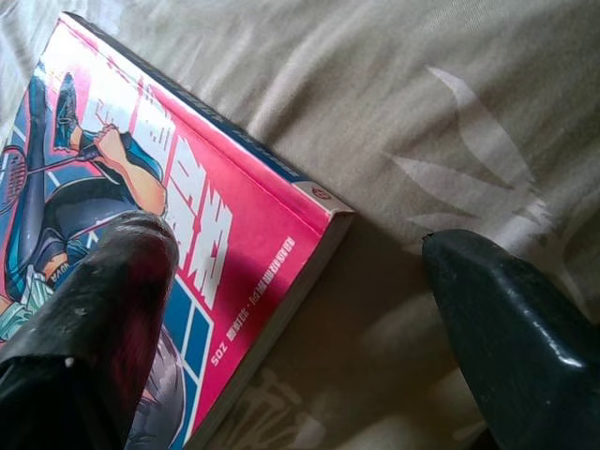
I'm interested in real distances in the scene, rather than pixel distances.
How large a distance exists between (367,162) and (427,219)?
0.023 metres

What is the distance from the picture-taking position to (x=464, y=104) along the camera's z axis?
3.79 inches

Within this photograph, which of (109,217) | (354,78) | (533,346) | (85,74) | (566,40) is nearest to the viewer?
(533,346)

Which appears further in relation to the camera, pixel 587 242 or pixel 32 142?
pixel 32 142

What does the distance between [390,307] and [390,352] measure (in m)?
0.013

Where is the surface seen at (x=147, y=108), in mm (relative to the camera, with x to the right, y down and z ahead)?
(-61, -46, 150)

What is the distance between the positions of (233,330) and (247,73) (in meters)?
0.089

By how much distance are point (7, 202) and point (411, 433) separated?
22.7 centimetres

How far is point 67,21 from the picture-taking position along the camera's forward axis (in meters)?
0.196

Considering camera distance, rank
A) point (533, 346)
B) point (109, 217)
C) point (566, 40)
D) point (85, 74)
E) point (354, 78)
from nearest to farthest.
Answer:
point (533, 346)
point (566, 40)
point (354, 78)
point (109, 217)
point (85, 74)

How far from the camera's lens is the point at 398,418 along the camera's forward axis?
0.352 ft

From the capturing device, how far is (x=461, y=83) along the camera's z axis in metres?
0.096

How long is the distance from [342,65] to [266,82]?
0.029 metres

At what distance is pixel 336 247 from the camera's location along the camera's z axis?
0.107 meters

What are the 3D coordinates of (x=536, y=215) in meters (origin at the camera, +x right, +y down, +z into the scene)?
(0.060, -0.002, 0.093)

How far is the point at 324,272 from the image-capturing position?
0.110 m

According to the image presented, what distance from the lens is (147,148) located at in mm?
147

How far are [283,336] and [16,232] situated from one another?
16.4 centimetres

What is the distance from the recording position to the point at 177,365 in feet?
0.406

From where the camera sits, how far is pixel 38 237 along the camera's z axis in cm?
18.2

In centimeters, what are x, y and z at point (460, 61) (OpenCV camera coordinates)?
(4.2, -4.2, 9.7)

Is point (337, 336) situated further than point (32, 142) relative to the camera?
No

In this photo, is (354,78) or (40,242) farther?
(40,242)
